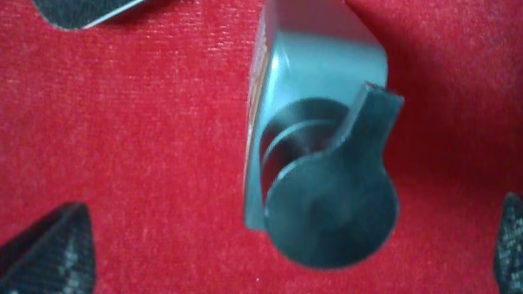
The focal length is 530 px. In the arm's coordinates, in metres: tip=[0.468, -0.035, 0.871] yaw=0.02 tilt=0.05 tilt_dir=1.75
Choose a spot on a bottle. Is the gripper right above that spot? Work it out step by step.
Bottle: at (321, 192)
Going straight down, the gripper lands at: (290, 231)
Offset right in the image ≈ 0.006 m
Offset up in the image ≈ 0.010 m
Image right, in the arm's axes = (cos(yaw), sin(yaw)) = (cos(0.02), sin(0.02)) = (1.000, 0.020)
Image up, in the arm's axes = (-sin(yaw), cos(yaw)) = (-0.020, 1.000)
Move = offset right * image right + offset up * image up = 0.006 * (1.000, 0.020) + 0.010 * (-0.020, 1.000) = (0.006, 0.010) m
Goal = tip + move = (0.468, -0.035) + (0.006, 0.010) = (0.474, -0.025) m
Distance to move = sqrt(0.006^2 + 0.010^2) = 0.012 m
Lined up (within 0.02 m)? 0.012 < 0.02, so yes
